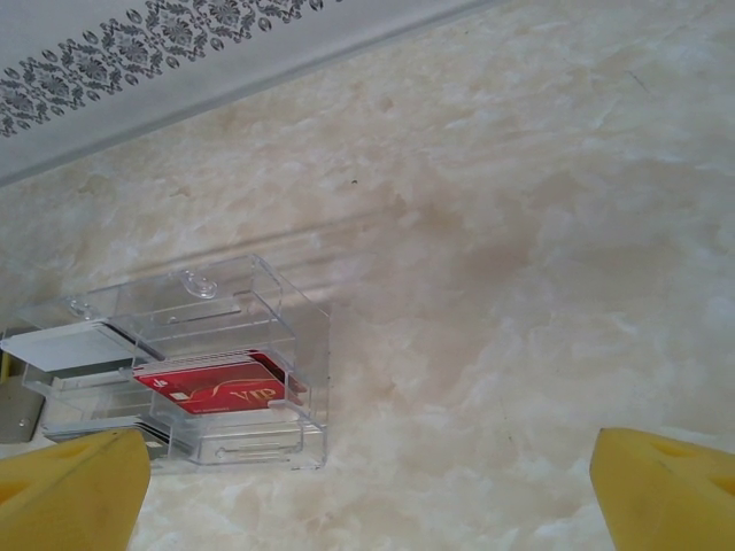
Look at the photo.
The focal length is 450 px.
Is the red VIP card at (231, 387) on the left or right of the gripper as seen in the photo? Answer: left
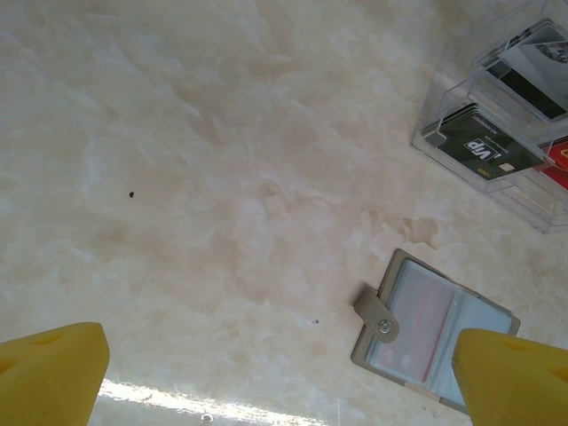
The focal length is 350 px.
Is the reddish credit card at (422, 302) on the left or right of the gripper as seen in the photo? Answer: right
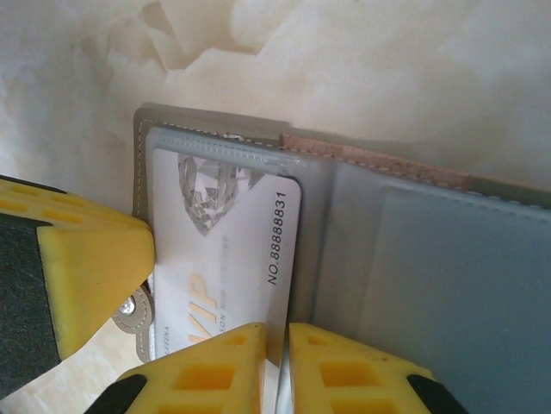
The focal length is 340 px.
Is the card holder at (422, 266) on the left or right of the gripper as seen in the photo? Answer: right
